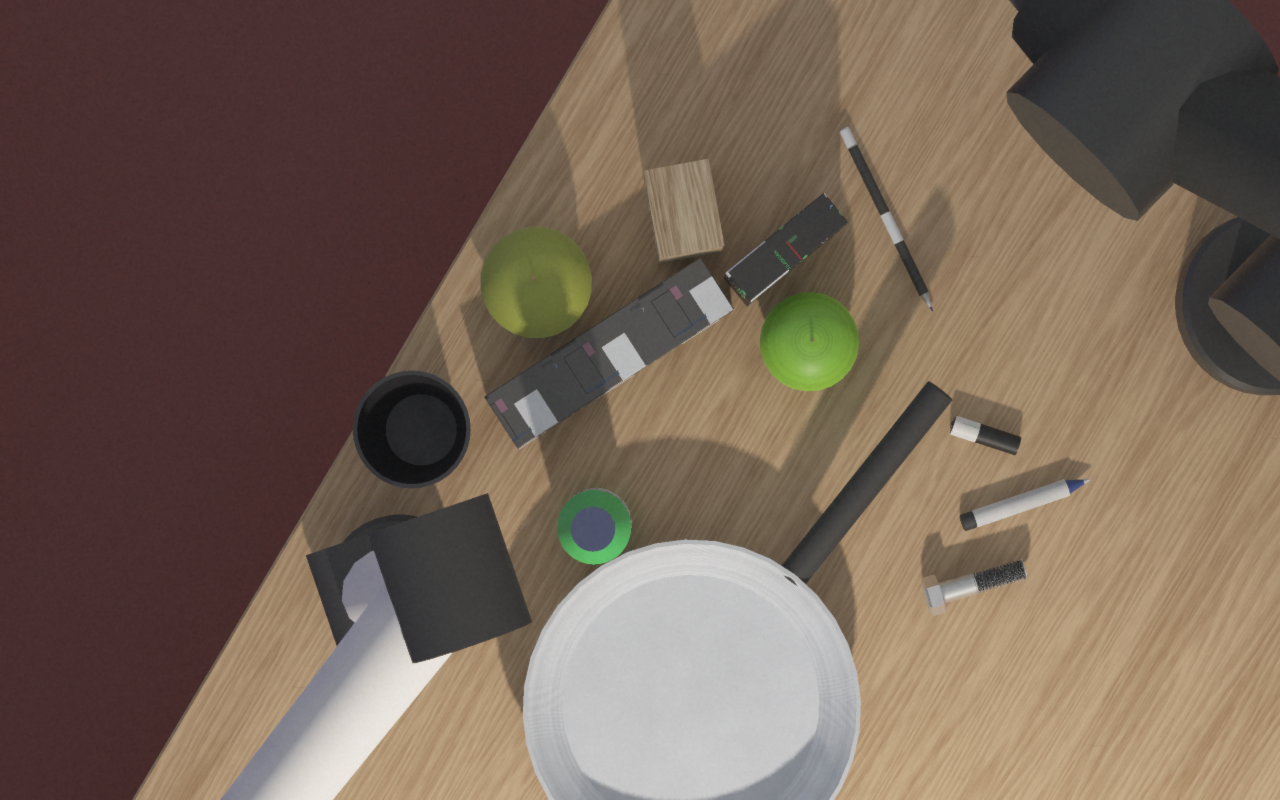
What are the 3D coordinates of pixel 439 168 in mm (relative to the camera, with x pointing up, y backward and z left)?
(219, -2640, 190)

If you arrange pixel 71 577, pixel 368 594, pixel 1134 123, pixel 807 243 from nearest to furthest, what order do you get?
pixel 1134 123
pixel 368 594
pixel 807 243
pixel 71 577

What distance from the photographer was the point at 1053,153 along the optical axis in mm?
1576

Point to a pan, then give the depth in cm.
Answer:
(707, 664), 201.9 cm

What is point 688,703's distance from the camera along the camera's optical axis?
2019 millimetres

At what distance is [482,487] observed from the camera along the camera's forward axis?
2.02 meters

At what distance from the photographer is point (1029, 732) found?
2022 millimetres

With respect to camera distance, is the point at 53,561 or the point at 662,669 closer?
the point at 662,669

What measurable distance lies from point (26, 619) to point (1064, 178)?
3.729 feet

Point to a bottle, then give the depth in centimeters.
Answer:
(594,526), 187.4 centimeters

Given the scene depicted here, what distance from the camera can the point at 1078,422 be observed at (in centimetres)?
202.6

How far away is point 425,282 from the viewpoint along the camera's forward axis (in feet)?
8.66

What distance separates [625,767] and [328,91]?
2.898ft

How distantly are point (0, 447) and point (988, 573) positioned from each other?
1.06 meters

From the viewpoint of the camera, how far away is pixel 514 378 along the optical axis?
198.9 centimetres

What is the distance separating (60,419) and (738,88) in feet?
2.96

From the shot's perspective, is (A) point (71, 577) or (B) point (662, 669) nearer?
(B) point (662, 669)

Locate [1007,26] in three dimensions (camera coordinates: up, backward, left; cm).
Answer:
(27.2, -203.0, -26.8)

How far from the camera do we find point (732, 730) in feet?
6.62
